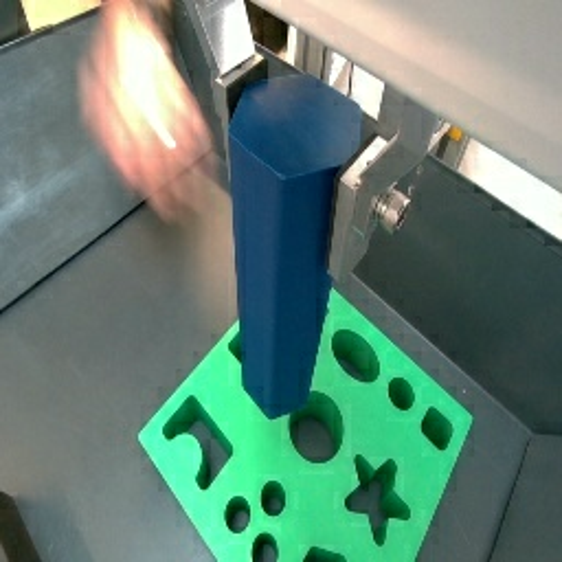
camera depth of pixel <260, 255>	0.144 metres
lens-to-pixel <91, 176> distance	0.470 metres
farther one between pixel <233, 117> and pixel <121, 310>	pixel <121, 310>
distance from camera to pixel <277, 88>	0.140 metres
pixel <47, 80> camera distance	0.421 metres
